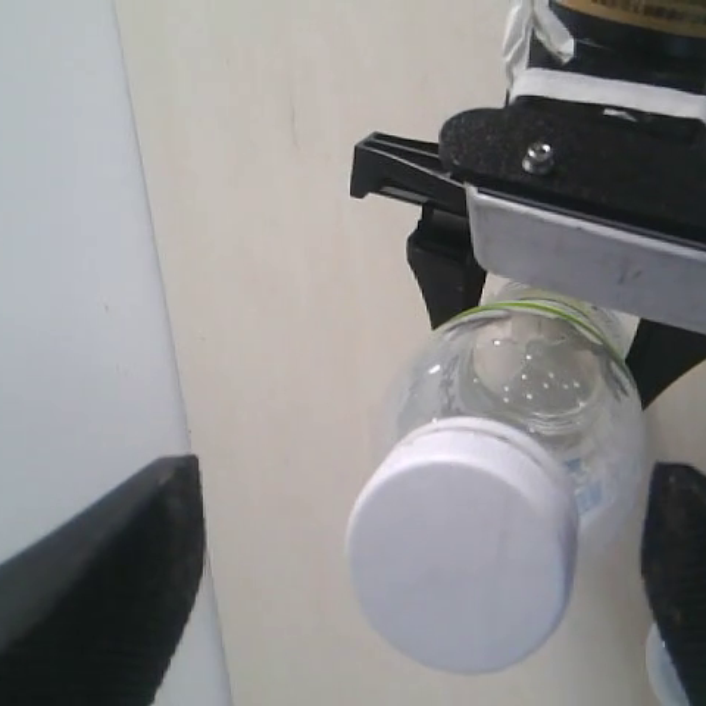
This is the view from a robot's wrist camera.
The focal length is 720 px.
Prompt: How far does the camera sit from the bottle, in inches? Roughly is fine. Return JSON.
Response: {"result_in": 5}

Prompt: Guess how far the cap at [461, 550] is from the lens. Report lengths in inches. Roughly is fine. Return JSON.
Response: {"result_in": 5}

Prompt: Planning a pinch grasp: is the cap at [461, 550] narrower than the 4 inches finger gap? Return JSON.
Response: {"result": true}

